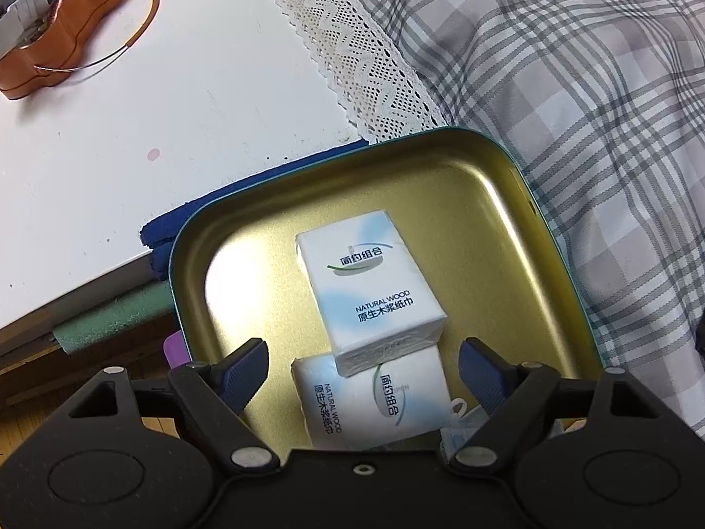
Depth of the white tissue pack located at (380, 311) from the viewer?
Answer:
15.9 centimetres
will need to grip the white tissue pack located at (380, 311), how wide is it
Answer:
4.8 centimetres
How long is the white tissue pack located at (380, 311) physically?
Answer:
7.3 centimetres
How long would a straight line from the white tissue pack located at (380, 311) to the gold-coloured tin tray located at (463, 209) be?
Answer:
9.8 centimetres
